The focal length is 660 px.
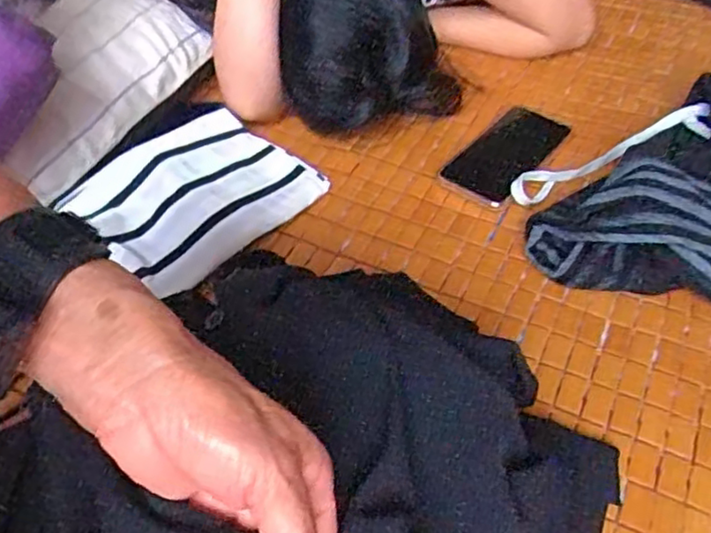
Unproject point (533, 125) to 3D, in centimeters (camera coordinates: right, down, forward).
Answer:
(19.8, -15.7, 73.5)

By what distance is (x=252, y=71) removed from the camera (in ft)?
2.39

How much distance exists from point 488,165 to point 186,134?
316mm

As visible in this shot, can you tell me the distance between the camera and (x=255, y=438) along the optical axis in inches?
9.83

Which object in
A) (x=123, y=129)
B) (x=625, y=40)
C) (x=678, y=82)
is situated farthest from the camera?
(x=625, y=40)

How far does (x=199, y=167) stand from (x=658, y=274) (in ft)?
1.41

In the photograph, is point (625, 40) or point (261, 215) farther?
point (625, 40)

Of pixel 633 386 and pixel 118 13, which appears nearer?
pixel 633 386

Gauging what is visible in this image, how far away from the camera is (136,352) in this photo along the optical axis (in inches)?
9.96

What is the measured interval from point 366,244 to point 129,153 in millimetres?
254

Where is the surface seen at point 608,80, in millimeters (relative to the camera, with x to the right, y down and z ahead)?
(317, -233, 827)

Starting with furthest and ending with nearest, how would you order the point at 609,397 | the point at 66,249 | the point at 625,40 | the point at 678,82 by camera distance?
the point at 625,40, the point at 678,82, the point at 609,397, the point at 66,249

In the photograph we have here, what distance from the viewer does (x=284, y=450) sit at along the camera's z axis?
0.824ft

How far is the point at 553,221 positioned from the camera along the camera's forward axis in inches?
23.03

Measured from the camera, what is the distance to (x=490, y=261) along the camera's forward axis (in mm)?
614

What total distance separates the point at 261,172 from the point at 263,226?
0.07 metres

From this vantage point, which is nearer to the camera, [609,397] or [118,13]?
[609,397]

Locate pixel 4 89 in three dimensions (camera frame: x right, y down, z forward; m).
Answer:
(-0.285, -0.144, 0.535)

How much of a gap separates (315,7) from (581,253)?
1.211ft

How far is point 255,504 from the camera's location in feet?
0.81

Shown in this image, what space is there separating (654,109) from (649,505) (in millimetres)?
493

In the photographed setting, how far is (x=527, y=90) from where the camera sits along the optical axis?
0.81 m

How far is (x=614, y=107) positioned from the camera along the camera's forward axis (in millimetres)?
788
